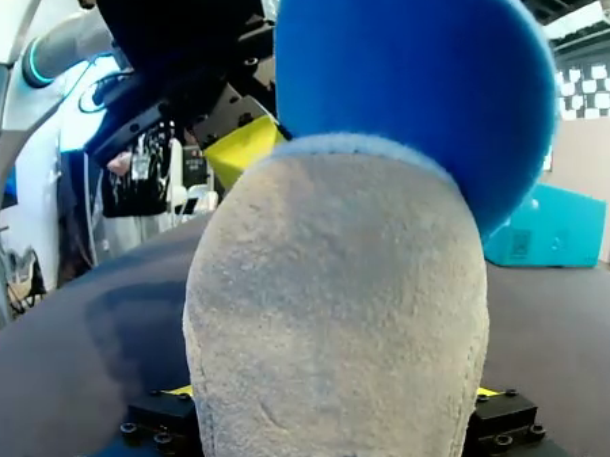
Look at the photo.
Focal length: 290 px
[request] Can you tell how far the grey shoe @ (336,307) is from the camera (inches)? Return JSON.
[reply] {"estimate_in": 2.0}
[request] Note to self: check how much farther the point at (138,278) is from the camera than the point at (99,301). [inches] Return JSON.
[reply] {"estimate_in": 2.8}
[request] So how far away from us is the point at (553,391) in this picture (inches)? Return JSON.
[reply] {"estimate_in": 4.3}
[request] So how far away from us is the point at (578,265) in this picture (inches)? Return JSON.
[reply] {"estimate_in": 13.8}
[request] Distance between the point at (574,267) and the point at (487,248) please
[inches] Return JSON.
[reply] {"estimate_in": 7.9}
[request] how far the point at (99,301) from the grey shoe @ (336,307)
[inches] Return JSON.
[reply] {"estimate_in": 12.5}
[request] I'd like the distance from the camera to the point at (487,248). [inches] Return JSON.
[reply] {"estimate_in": 15.6}
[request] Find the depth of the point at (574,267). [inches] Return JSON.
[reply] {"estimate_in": 13.6}
